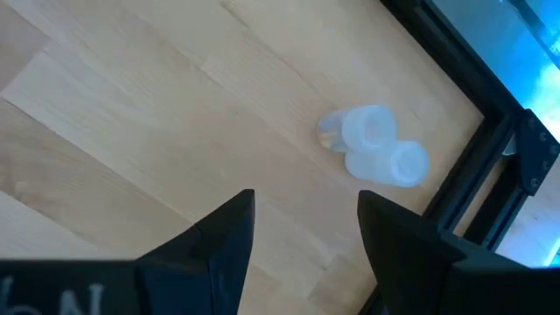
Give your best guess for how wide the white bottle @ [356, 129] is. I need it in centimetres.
approximately 3 centimetres
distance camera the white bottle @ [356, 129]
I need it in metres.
approximately 0.19 metres
